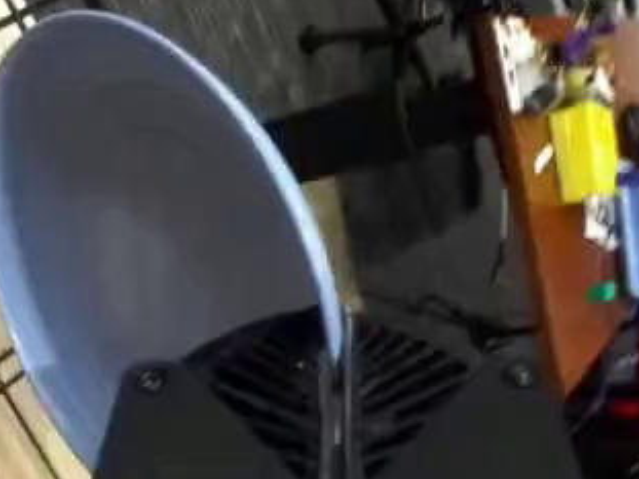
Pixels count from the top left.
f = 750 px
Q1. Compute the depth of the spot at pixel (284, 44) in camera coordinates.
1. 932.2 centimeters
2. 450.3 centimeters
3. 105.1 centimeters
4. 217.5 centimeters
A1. 4.

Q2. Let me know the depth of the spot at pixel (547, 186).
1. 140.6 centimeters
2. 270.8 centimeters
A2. 1.

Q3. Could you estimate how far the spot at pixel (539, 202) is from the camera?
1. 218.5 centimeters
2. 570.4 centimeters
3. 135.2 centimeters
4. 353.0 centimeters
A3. 3.

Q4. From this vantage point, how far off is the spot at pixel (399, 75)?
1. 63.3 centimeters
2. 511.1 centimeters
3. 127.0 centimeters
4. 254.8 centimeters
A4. 4.

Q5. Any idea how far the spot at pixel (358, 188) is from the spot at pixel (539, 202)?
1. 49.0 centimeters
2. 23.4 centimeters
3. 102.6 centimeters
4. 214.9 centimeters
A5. 3.

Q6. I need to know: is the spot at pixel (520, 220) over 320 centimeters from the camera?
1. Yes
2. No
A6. 2.

